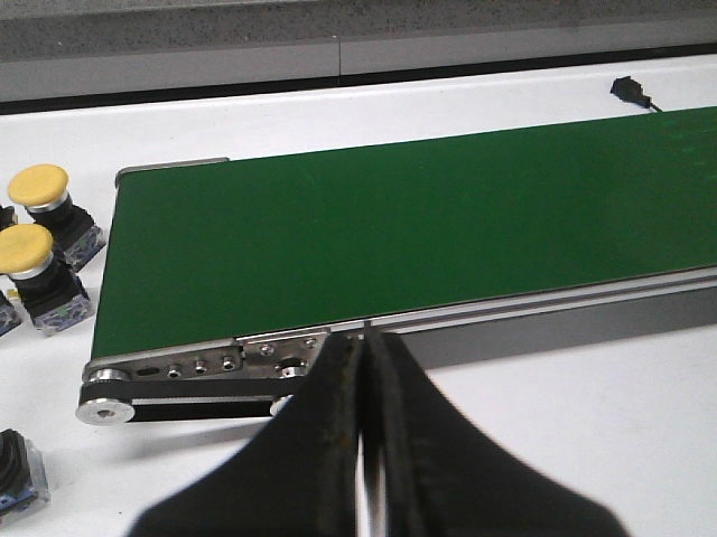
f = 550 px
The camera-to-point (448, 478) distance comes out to 6.6 cm.
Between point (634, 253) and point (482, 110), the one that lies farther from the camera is point (482, 110).
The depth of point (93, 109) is 55.5 cm.
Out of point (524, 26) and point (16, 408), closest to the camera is point (16, 408).
